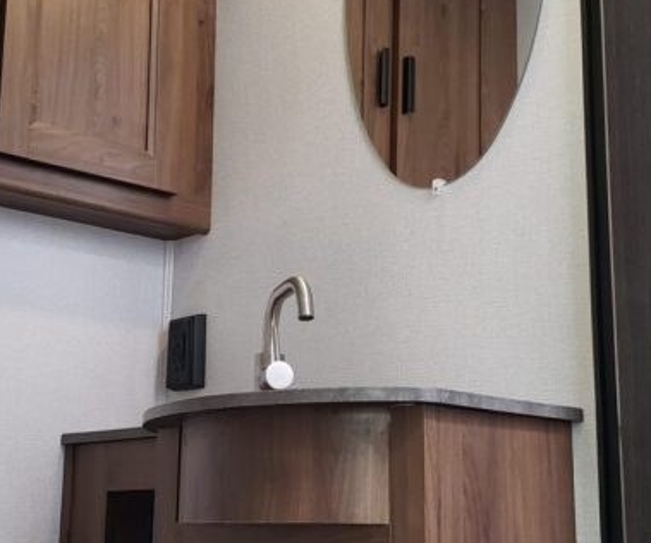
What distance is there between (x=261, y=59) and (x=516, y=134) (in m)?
0.78

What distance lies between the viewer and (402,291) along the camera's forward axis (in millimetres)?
2125

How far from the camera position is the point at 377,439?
1.55m

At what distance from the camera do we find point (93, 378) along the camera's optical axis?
8.27 feet

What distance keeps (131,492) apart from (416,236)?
745mm

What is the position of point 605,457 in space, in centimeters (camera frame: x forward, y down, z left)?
(154, 24, -37)

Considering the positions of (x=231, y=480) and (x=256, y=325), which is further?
(x=256, y=325)

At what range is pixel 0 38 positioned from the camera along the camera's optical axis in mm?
2283

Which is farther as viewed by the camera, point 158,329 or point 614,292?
point 158,329

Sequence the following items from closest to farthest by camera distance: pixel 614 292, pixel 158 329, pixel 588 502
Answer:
pixel 614 292
pixel 588 502
pixel 158 329

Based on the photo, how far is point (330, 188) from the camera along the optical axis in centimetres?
233

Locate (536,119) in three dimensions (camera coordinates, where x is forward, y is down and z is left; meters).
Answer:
(1.94, -0.25, -0.35)

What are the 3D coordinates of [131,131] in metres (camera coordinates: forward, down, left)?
(2.45, -0.29, 0.41)

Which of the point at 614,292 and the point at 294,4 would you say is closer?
the point at 614,292

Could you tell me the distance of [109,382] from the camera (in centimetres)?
254

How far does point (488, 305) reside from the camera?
195 centimetres

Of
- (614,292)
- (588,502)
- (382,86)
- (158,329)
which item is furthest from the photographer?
(158,329)

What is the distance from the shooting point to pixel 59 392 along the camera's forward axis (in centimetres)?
246

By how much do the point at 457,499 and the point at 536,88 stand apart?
0.75 metres

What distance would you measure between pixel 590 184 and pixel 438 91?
578 mm

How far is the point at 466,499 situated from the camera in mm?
1548

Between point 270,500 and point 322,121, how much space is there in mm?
1009

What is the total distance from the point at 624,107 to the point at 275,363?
0.69m
